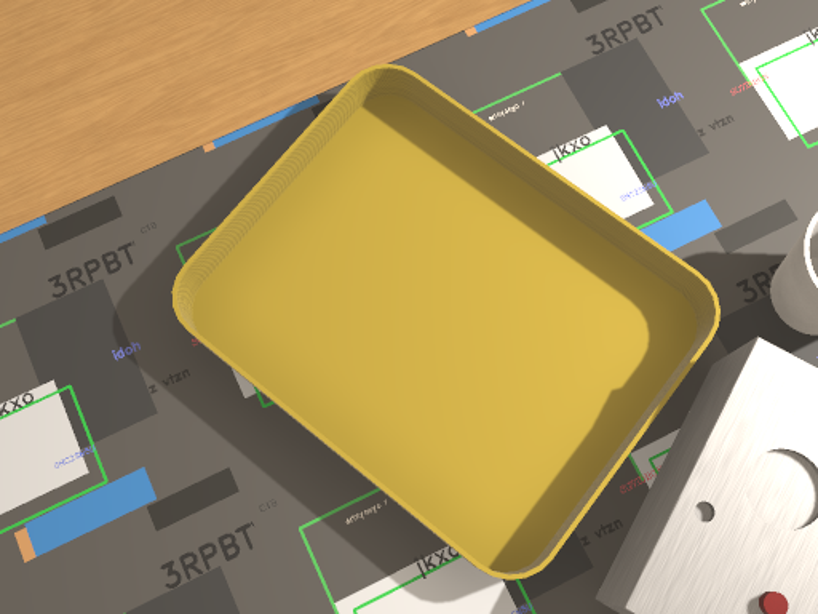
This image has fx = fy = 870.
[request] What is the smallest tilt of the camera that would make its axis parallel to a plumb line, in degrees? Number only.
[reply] 15
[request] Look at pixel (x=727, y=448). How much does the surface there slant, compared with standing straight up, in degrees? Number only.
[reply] 90
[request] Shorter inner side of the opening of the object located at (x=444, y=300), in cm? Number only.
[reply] 21.7
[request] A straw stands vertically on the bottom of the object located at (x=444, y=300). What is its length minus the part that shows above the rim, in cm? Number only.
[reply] 3.7
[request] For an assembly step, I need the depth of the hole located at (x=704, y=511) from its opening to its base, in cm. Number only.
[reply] 0.6
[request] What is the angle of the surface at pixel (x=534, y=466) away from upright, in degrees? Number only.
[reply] 90
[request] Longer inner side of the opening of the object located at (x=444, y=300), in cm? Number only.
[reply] 27.6
